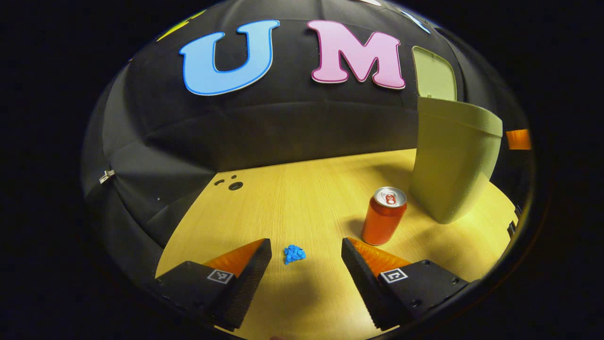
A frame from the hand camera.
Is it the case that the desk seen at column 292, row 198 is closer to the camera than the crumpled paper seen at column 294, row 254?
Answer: Nope.
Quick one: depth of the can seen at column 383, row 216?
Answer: 19.5 centimeters.
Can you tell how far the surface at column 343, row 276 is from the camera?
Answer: 17.8 centimeters.
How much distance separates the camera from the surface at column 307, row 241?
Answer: 25.8 centimeters.
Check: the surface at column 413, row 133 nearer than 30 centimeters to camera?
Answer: Nope.
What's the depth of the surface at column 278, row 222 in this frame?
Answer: 31.1 centimeters.
